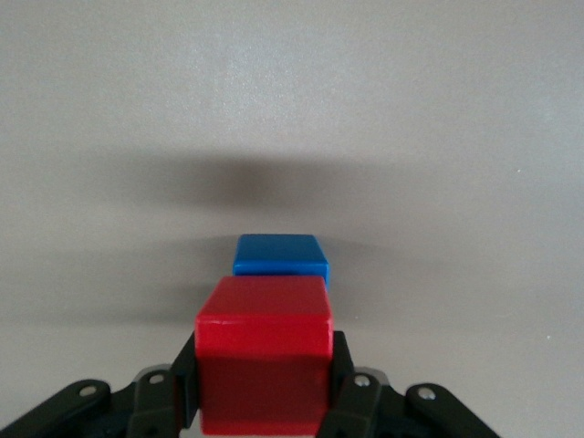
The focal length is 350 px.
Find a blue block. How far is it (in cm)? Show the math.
Location: (279, 255)
Edges: (235, 250), (328, 262)
Size in pixels = √((328 − 235)² + (262 − 250)²) = 94 px
Actual size ≈ 5.1 cm
Depth = focal length × actual size / size in pixels = 350 × 5.1 / 94 = 19.0 cm
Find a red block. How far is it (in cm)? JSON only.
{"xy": [265, 351], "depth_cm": 13.0}
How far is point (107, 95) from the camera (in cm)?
19.5
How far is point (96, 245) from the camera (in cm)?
21.5
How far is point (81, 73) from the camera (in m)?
0.192
